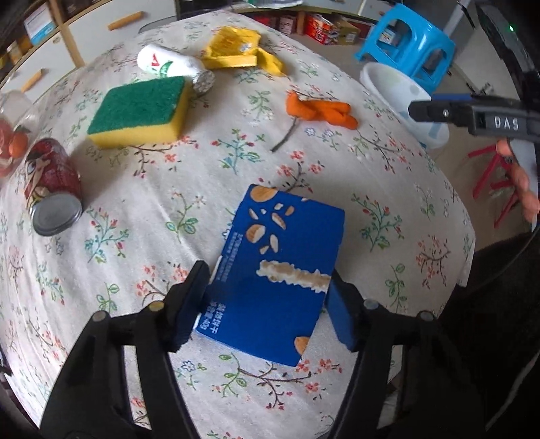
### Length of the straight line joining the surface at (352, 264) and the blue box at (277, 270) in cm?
6.7

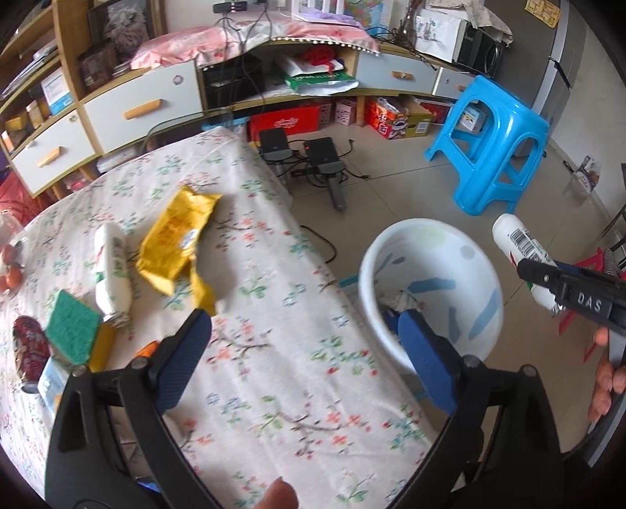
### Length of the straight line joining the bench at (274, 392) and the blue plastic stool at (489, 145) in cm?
88.6

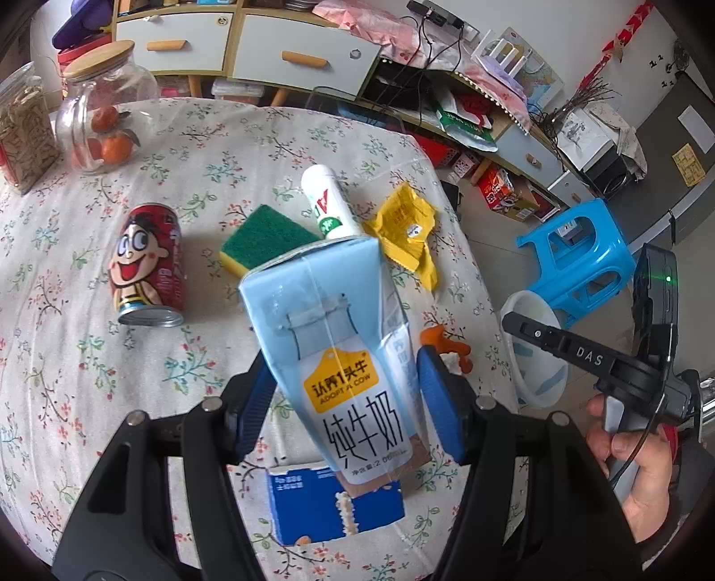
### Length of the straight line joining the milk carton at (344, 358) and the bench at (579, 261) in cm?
106.3

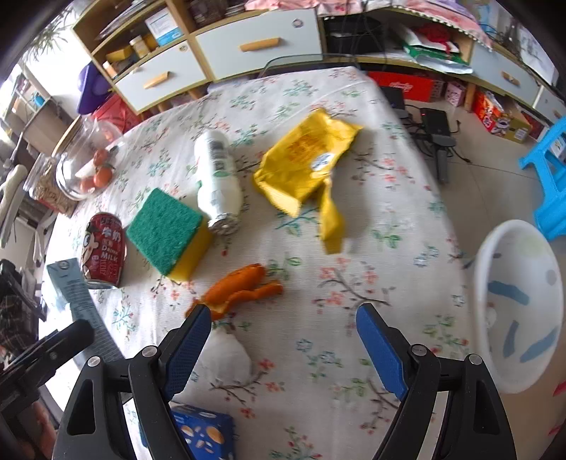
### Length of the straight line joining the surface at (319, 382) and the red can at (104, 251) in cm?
24.4

